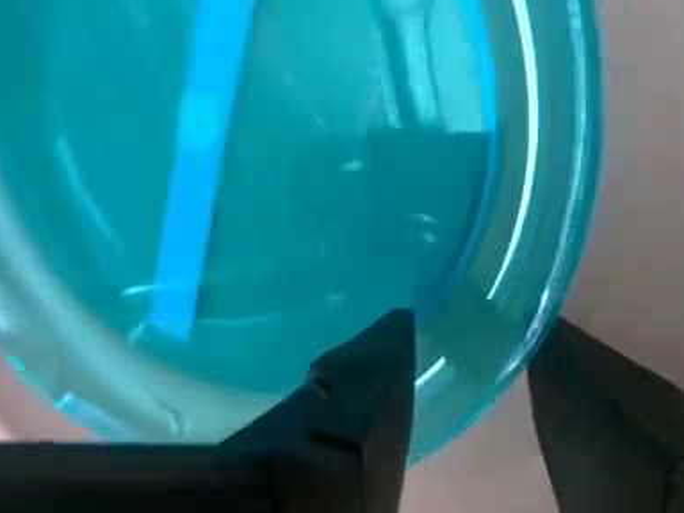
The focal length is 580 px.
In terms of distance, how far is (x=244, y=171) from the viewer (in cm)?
14.8

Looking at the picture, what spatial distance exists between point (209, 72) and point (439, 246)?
71mm

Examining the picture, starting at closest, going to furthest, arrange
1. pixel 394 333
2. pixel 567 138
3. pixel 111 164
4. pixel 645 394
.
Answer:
pixel 645 394 → pixel 394 333 → pixel 567 138 → pixel 111 164

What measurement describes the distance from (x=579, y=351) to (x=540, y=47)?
0.07 meters

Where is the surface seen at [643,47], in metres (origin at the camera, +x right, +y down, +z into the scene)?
(0.058, -0.040, 0.104)

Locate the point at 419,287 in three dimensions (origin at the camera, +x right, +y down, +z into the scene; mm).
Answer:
(19, 8, 140)

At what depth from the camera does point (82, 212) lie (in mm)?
170

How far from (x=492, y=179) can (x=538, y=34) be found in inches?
1.33

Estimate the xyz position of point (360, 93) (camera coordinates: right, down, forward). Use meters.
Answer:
(0.005, -0.038, 0.133)

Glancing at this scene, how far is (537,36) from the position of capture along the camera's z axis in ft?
0.41

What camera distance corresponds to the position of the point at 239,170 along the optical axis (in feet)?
0.48

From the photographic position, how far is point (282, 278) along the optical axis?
15.1cm

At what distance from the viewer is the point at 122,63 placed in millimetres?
154

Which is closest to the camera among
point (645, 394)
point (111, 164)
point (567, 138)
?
point (645, 394)

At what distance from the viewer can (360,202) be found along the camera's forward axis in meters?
0.14

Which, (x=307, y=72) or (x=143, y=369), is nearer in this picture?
(x=307, y=72)

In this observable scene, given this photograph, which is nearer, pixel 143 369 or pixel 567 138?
pixel 567 138

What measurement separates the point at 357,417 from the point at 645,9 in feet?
0.31

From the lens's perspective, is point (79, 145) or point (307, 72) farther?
point (79, 145)

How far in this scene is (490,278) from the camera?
0.440 ft

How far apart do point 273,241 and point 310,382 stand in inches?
3.02

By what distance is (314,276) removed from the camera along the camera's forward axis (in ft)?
0.49
